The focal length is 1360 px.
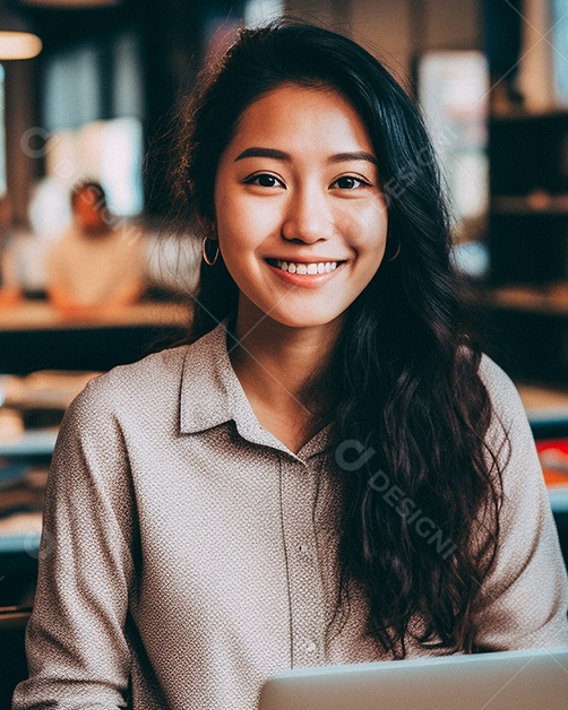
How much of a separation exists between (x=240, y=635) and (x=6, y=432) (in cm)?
221

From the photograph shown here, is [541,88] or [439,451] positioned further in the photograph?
[541,88]

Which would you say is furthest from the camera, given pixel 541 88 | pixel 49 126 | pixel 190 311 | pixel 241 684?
pixel 49 126

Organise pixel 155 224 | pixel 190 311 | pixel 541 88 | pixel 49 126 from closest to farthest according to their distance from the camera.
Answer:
pixel 190 311
pixel 541 88
pixel 155 224
pixel 49 126

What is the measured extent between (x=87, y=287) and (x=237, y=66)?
559cm

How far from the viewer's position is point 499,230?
6.16 meters

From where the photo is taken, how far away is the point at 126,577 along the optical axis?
58.0 inches

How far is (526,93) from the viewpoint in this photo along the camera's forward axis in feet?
19.8

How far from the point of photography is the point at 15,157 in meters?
16.0

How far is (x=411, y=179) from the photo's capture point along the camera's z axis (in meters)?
1.57

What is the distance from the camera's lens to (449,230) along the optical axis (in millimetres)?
1667

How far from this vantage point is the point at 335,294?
1513 millimetres

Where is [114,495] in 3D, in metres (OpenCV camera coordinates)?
(-0.19, 0.15, 1.48)

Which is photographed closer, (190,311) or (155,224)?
(190,311)

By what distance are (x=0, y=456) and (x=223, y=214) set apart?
192 centimetres

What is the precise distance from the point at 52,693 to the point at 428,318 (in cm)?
62

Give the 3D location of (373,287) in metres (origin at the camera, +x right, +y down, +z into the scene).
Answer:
(0.11, -0.08, 1.66)

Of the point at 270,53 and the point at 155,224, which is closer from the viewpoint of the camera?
the point at 270,53

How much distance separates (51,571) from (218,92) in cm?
60

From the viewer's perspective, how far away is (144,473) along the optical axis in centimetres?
148

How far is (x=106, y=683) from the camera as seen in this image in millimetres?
1419

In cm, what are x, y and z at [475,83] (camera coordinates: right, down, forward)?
(88, -125, 625)

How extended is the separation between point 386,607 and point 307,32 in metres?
0.66
